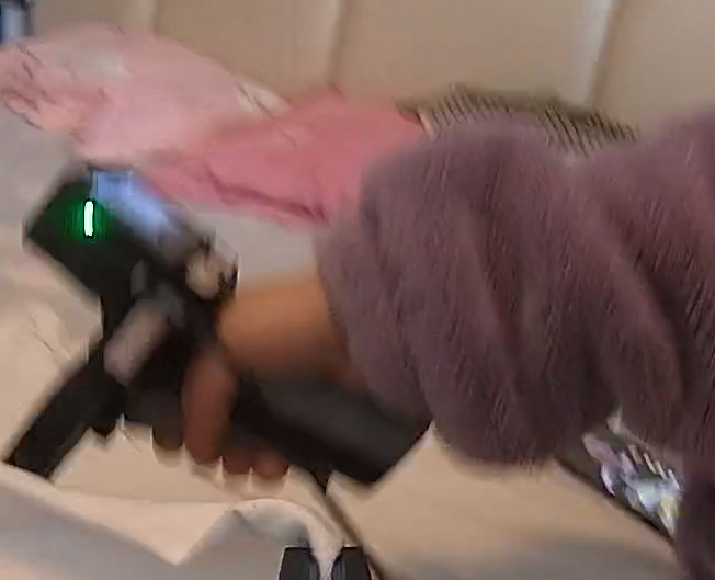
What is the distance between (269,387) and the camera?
35.5 centimetres

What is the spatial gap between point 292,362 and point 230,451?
2.06 inches

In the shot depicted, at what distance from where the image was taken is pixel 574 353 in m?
0.322

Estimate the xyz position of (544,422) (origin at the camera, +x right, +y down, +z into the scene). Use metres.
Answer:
(0.079, 0.055, 0.335)

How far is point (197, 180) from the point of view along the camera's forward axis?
3.598ft

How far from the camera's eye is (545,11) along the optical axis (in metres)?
1.184

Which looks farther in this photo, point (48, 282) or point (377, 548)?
point (48, 282)

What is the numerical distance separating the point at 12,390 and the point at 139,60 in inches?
39.67

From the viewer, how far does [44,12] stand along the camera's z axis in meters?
1.846

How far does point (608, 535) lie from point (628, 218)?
361 mm

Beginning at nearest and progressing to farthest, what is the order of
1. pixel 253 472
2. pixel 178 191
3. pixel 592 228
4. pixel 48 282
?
pixel 592 228 < pixel 253 472 < pixel 48 282 < pixel 178 191

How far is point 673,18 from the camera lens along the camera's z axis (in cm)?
107.3

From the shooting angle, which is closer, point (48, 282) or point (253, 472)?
point (253, 472)

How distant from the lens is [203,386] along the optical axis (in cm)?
35.1

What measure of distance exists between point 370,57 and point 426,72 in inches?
4.46

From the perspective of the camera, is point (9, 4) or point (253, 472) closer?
point (253, 472)

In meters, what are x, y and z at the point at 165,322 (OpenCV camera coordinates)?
(-0.082, 0.013, 0.344)

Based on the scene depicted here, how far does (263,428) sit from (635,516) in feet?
1.293

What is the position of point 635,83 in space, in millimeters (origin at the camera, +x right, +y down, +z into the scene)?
(409, -310, 1136)

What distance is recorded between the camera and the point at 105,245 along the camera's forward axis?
342mm

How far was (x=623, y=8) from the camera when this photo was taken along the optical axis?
111.3cm

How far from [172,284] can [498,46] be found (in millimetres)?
1030

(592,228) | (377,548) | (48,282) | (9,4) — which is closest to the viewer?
(592,228)
